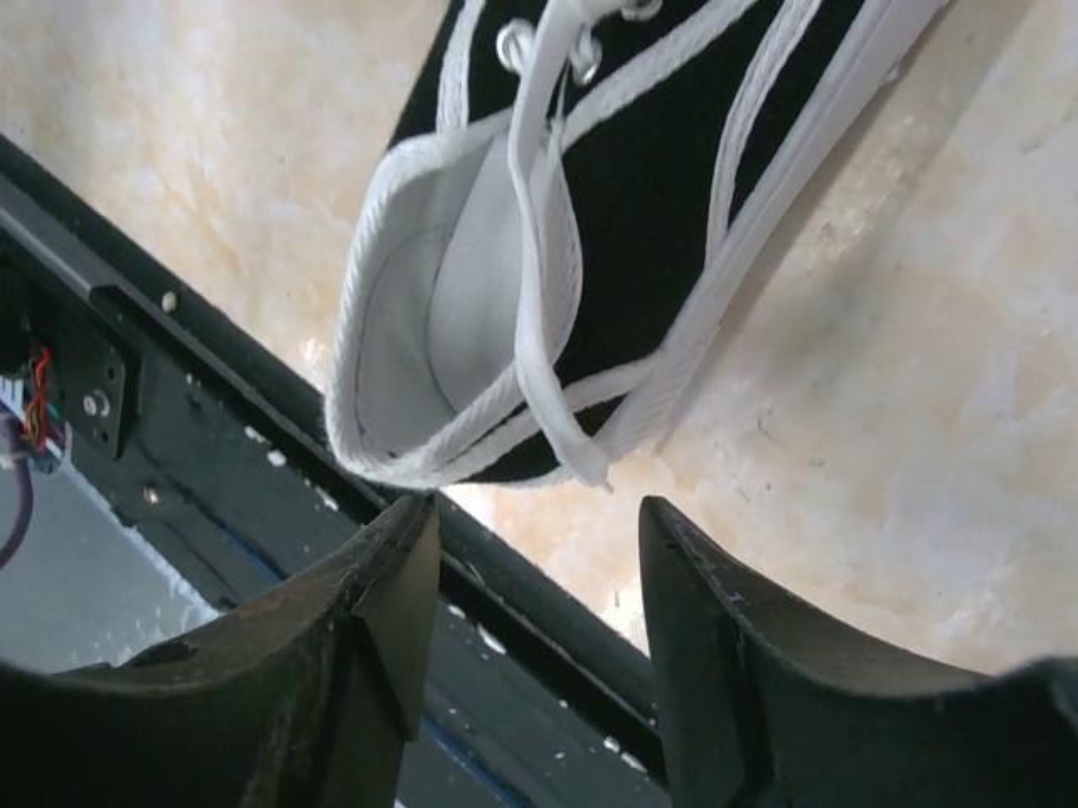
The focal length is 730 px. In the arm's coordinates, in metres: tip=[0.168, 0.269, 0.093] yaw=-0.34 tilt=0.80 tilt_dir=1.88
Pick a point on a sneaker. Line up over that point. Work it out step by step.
Sneaker: pixel (619, 130)
Where the gripper would land: (597, 469)
Error right in the image ≈ 0.009 m
Error up in the image ≈ 0.074 m
Image right, in the arm's axes = (cos(yaw), sin(yaw)) = (cos(-0.34), sin(-0.34)) = (0.943, -0.333)
Image up, in the arm's axes = (-sin(yaw), cos(yaw)) = (0.333, 0.943)
Move = error right * image right + error up * image up = 0.009 * (0.943, -0.333) + 0.074 * (0.333, 0.943) = (0.033, 0.067) m
New position = tip + move = (0.168, 0.269) + (0.033, 0.067) = (0.201, 0.336) m
Length of the move = sqrt(0.033^2 + 0.067^2) = 0.075 m
Lined up before moving (within 0.02 m)? 0.075 >= 0.02, so no
